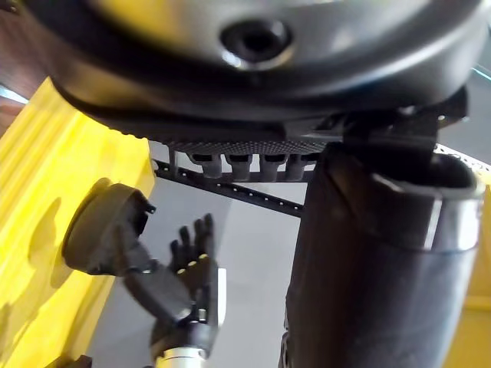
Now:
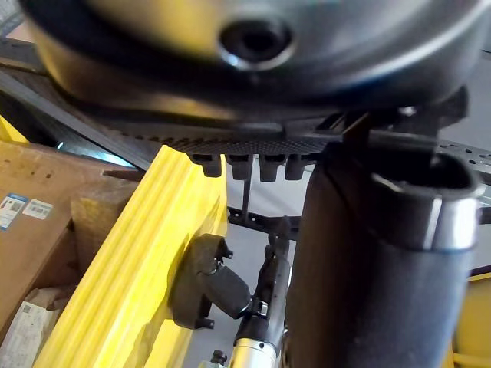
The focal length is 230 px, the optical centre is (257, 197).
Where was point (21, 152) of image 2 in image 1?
out of view
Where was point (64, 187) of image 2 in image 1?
out of view
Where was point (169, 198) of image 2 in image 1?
[44, 132]
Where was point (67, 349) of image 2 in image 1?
out of view
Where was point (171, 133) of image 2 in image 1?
on the gripper
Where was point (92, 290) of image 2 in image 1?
out of view
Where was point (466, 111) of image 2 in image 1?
on the gripper
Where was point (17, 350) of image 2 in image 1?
out of view
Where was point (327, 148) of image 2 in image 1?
on the gripper
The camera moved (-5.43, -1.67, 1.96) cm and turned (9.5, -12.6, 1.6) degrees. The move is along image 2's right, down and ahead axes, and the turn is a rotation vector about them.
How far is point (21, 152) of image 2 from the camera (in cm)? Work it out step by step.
Same point in image 1: out of view, so can't triangulate
Depth ≈ 50.6 cm
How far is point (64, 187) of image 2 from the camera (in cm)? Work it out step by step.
Same point in image 1: out of view, so can't triangulate
Depth ≈ 48.6 cm
